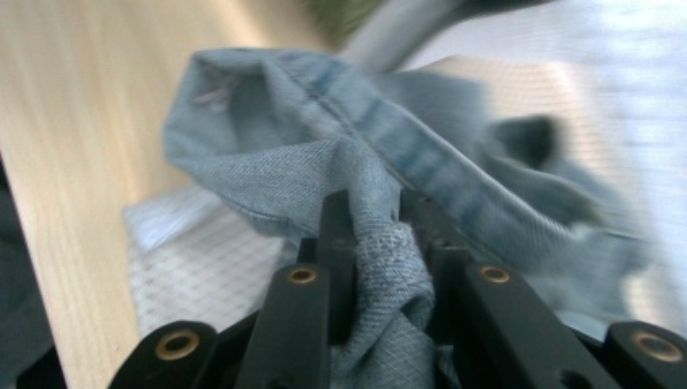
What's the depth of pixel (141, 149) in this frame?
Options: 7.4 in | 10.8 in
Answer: 7.4 in
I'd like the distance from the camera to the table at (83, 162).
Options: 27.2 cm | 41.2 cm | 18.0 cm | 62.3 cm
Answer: 18.0 cm
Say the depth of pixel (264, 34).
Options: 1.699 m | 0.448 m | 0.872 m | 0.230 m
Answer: 0.230 m
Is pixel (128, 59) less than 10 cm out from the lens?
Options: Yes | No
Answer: No
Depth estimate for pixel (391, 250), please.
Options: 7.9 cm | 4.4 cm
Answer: 7.9 cm
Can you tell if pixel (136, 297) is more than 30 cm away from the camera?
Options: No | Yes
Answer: No
